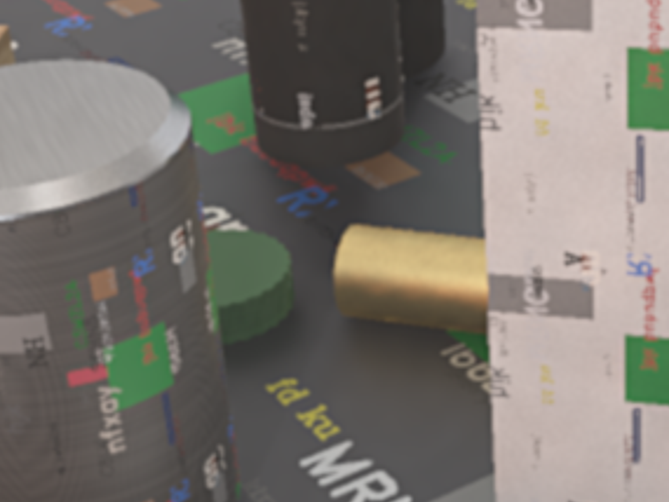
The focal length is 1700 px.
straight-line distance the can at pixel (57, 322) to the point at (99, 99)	5.5 centimeters
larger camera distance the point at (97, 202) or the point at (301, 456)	the point at (301, 456)
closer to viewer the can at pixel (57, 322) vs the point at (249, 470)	the can at pixel (57, 322)
